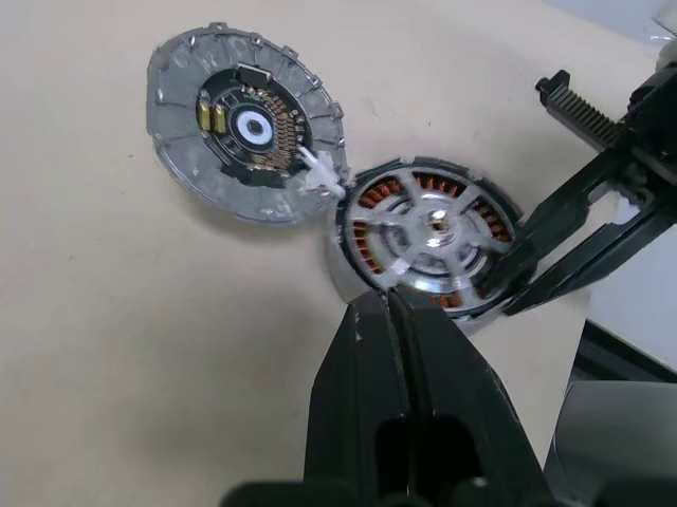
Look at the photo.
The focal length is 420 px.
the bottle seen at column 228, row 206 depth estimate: not visible
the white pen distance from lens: white pen not visible
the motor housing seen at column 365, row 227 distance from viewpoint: 17.6 centimeters
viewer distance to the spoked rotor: 18.2 centimeters
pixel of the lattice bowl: not in the image
